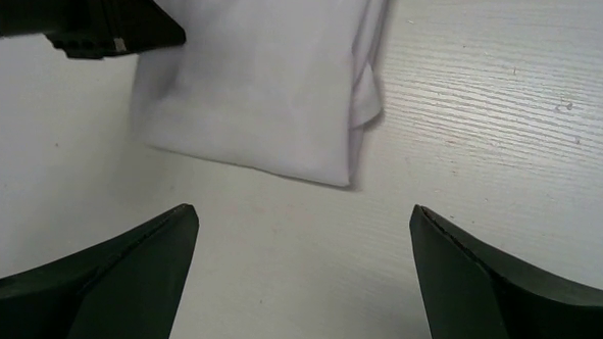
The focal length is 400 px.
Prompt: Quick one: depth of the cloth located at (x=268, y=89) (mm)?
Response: 349 millimetres

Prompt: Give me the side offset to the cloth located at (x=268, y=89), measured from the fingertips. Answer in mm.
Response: left 39 millimetres

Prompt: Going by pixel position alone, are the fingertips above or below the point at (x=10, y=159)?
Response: below

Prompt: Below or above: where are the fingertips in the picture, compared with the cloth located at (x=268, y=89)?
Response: below

